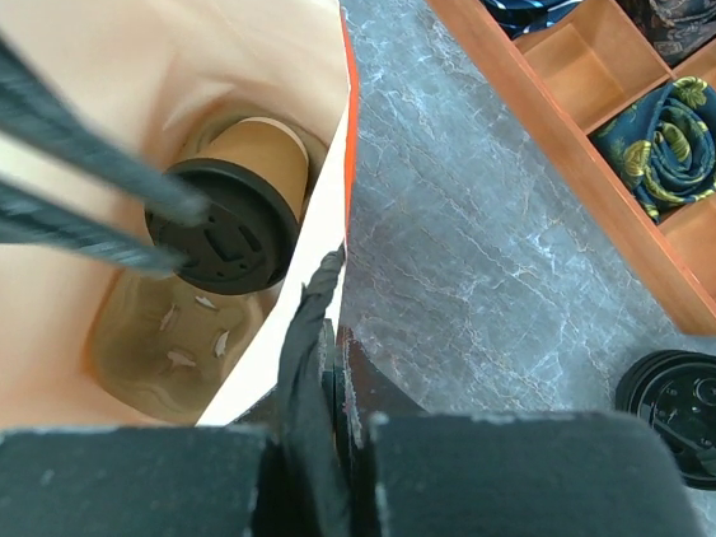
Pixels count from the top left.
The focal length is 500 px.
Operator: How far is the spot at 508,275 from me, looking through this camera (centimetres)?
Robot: Its depth is about 39.4 centimetres.
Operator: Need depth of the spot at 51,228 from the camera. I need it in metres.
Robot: Roughly 0.084 metres.
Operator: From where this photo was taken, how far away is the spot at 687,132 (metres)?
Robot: 0.360 metres.
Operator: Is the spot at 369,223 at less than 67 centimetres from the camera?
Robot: Yep
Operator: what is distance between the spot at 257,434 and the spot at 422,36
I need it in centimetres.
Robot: 43.3 centimetres or so.
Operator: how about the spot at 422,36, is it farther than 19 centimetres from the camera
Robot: Yep
